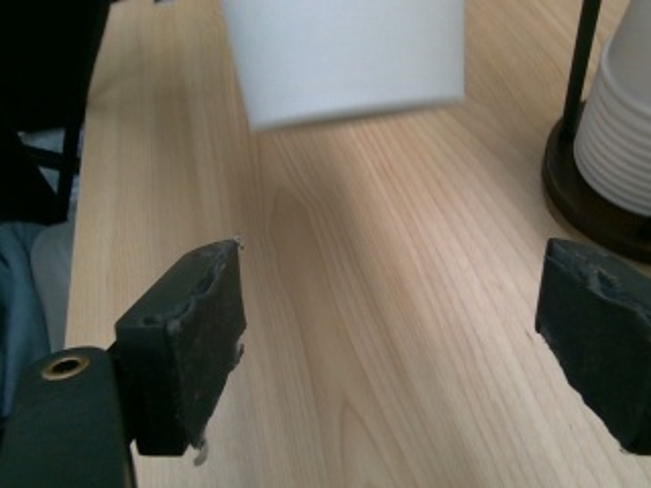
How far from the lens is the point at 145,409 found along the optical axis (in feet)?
0.228

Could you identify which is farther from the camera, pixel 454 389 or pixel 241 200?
pixel 241 200

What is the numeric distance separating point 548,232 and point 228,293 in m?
0.167

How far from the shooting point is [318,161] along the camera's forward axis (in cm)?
26.1

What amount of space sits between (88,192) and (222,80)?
0.400 ft

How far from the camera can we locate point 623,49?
0.155 meters

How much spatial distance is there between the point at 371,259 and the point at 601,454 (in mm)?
120

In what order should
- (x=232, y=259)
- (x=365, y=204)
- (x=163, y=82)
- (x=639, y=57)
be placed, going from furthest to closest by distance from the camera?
(x=163, y=82) → (x=365, y=204) → (x=639, y=57) → (x=232, y=259)

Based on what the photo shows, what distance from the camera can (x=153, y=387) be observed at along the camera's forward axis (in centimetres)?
6.8

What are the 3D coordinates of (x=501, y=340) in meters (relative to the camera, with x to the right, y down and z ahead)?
(0.073, 0.040, 0.179)

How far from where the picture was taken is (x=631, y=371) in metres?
0.067

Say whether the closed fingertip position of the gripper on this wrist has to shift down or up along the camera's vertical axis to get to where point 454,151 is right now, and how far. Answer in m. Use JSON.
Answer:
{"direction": "up", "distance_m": 0.058}

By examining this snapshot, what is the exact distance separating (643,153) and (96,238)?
0.916 ft

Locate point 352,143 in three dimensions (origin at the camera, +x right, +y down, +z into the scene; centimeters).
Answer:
(1.7, -6.0, 26.3)

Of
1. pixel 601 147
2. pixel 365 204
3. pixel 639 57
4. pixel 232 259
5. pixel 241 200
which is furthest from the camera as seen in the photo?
pixel 241 200

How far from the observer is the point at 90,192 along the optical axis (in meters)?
0.294

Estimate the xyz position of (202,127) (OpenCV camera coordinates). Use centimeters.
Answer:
(-8.3, -7.9, 30.5)

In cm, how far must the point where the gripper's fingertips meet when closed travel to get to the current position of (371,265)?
10.2

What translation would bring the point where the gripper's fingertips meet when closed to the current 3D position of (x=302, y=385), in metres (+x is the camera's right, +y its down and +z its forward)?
(-0.026, 0.054, 0.077)

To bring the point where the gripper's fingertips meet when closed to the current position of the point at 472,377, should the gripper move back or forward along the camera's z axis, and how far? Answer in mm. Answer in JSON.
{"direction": "forward", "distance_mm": 62}

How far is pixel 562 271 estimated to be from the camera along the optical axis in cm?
8.6

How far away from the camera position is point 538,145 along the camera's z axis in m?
0.231

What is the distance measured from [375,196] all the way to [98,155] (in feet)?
0.662

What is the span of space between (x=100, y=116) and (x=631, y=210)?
34.9cm

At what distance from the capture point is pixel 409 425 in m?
0.169

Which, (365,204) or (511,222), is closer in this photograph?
(511,222)

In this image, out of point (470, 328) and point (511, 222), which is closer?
point (470, 328)
